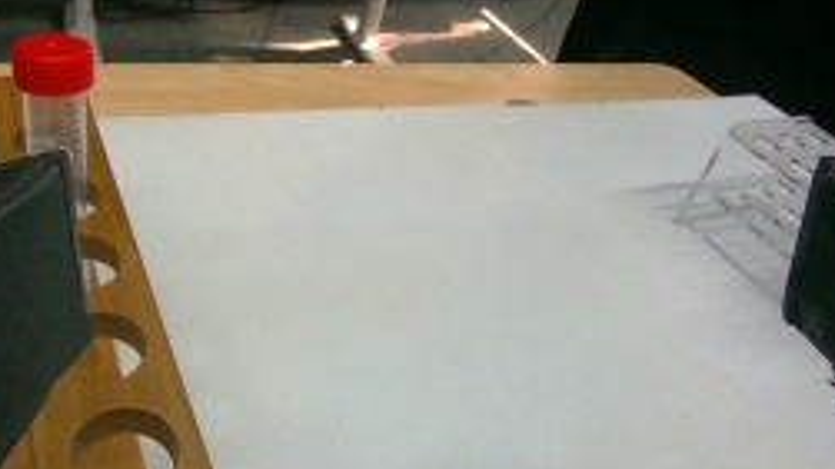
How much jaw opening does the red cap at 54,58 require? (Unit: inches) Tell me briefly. The width of the red cap at 54,58 is 0.8 inches.
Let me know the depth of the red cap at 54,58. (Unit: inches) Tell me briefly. From where the picture was taken, the red cap at 54,58 is about 7.5 inches away.
